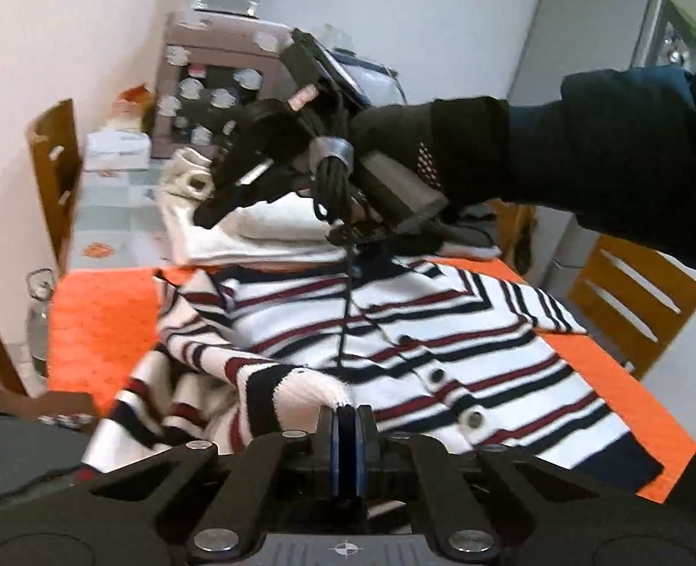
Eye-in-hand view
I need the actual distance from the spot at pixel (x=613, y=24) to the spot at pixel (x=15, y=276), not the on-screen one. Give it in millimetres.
roughly 2140 mm
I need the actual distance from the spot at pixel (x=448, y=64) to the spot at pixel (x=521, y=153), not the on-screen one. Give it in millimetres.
roughly 1313 mm
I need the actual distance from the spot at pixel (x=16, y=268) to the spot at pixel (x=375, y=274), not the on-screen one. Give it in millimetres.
roughly 1130 mm
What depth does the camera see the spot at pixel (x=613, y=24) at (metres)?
I'd estimate 1.114 m.
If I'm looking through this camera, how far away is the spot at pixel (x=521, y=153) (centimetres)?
Close to 27.7 cm.
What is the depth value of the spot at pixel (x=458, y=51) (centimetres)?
It's about 135.6 cm away.
